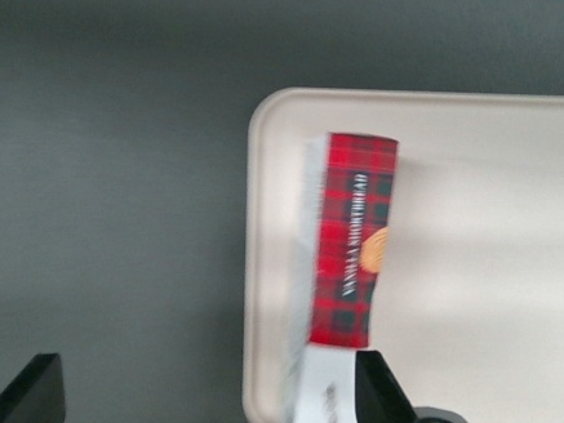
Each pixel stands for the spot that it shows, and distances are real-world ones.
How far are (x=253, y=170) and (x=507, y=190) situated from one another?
0.638 feet

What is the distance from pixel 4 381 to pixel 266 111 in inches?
11.21

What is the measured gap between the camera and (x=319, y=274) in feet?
0.93

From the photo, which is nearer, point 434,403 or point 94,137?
point 94,137

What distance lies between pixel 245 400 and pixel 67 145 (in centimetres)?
23.5

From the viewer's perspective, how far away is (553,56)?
1.279ft

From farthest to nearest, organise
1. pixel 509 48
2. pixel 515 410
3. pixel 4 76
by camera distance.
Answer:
pixel 515 410 → pixel 509 48 → pixel 4 76

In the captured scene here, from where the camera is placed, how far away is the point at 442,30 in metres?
0.38

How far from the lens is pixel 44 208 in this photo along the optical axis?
1.180 feet

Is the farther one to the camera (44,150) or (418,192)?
(418,192)

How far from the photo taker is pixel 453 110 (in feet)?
1.26

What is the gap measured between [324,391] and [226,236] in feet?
0.45

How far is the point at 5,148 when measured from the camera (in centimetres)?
35.3

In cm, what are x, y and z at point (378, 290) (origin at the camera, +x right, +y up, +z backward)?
(7.3, -6.0, -39.1)

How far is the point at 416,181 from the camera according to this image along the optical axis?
386 mm

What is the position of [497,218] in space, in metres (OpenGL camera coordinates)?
(0.164, -0.005, -0.396)

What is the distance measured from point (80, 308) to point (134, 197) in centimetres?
9.4

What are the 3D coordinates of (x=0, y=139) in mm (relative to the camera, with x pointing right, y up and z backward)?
(-208, 53, -352)

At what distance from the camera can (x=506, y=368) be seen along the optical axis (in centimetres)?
40.7

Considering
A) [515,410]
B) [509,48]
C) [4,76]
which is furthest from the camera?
[515,410]

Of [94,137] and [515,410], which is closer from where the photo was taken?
[94,137]

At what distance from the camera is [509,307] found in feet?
1.32

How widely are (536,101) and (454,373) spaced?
0.22 m
